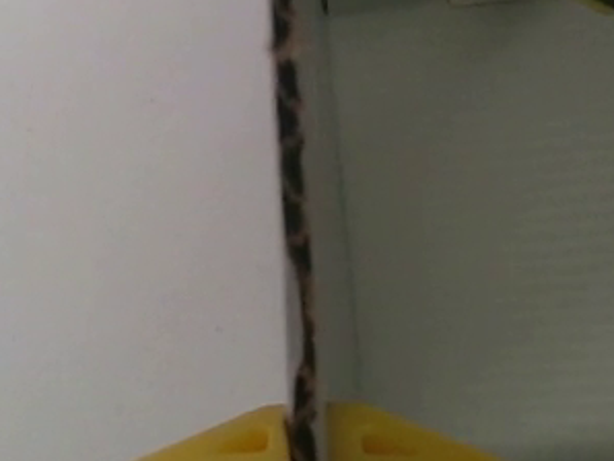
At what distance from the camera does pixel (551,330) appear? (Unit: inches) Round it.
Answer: 8
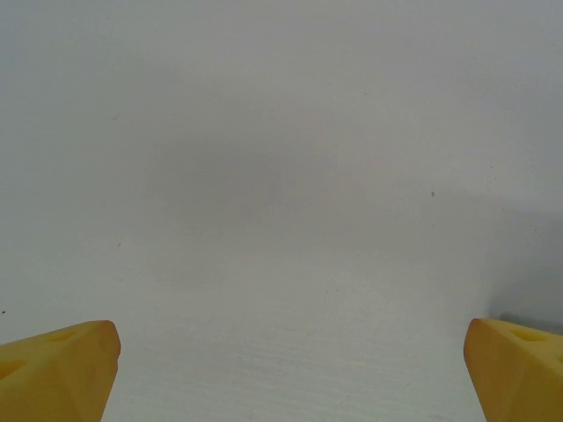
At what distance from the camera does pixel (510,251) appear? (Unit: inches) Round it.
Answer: 10
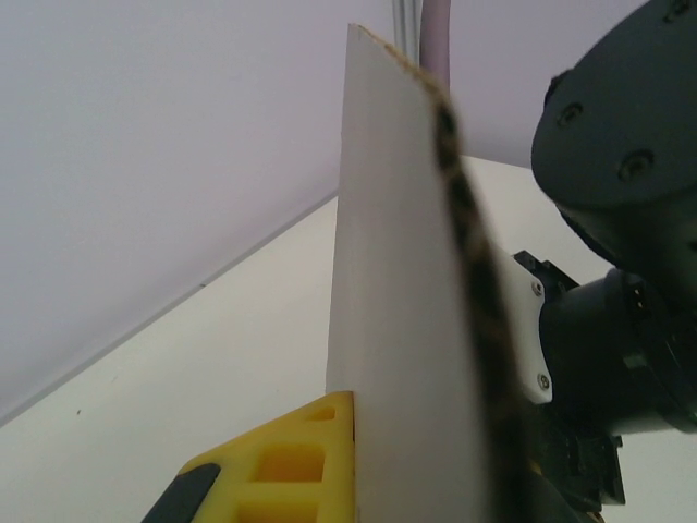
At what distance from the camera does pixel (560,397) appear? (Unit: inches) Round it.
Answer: 6
